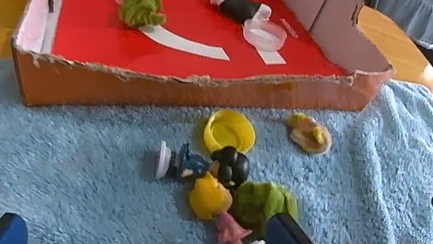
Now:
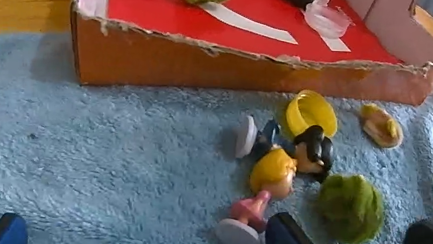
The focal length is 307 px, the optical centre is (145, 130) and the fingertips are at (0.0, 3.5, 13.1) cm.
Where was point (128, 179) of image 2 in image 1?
[60, 185]
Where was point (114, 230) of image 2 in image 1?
[46, 225]
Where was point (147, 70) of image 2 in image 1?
[78, 92]
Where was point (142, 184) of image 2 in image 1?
[70, 189]
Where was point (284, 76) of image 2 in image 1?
[206, 92]
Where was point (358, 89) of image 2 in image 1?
[288, 99]
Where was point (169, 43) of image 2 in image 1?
[88, 71]
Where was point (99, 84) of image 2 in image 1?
[41, 104]
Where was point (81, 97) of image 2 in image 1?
[26, 116]
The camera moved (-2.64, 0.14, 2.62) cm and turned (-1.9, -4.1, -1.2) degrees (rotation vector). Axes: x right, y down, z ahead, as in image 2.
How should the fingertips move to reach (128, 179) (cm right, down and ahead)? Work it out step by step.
In image 1: (60, 185)
Lens distortion: too large to triangulate
Depth ≈ 13.1 cm
Right of the camera = (x − centre x) × depth / focal length = (128 − 145) × 13.1 / 307 = -0.7 cm
Down from the camera = (y − centre y) × depth / focal length = (179 − 130) × 13.1 / 307 = 2.1 cm
From the fingertips = (right, down, depth) − fingertips = (-0.7, 2.1, 13.1) − (0.0, 3.5, 13.1) = (-0.7, -1.4, 0.0) cm
Would closing now pinch that exact spot? maybe
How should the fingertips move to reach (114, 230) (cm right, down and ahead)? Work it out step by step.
In image 1: (46, 225)
Lens distortion: too large to triangulate
Depth ≈ 11.7 cm
Right of the camera ≈ -1.3 cm
Down from the camera ≈ 4.0 cm
From the fingertips = (right, down, depth) − fingertips = (-1.3, 4.0, 11.7) − (0.0, 3.5, 13.1) = (-1.3, 0.5, -1.4) cm
Would closing now pinch that exact spot? yes
